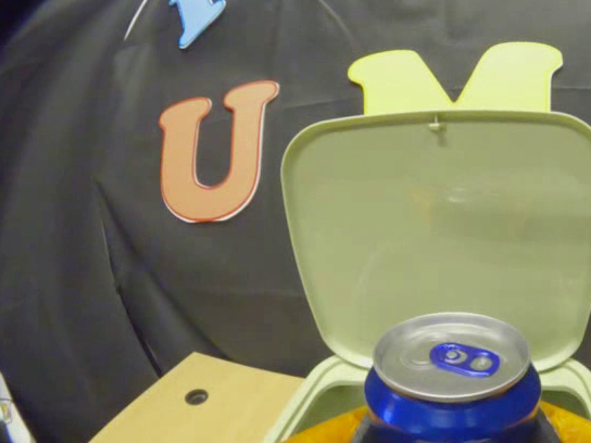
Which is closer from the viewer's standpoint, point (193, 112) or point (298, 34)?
point (298, 34)

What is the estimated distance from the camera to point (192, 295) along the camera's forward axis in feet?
2.56

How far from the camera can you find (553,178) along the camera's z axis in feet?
0.46

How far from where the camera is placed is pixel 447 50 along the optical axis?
45.8 centimetres

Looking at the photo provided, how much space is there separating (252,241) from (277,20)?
0.51 metres

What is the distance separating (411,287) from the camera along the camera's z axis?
0.20m

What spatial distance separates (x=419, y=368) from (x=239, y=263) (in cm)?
61.5

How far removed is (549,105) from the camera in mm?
376

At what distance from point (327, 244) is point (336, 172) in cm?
5.2

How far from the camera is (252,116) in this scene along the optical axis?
0.65 meters

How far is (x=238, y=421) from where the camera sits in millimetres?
557

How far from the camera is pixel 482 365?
0.09 meters

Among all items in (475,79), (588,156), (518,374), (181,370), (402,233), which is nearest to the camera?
(518,374)

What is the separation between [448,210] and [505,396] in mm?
121

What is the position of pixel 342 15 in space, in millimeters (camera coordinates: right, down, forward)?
(30, -437, 550)

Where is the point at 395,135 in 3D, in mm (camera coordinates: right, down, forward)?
(50, -53, 174)

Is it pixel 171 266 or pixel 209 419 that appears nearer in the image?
pixel 209 419

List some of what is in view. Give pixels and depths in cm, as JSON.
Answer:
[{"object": "blue pop can", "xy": [451, 435], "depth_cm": 7.5}, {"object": "raised lid", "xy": [444, 225], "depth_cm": 17.8}]
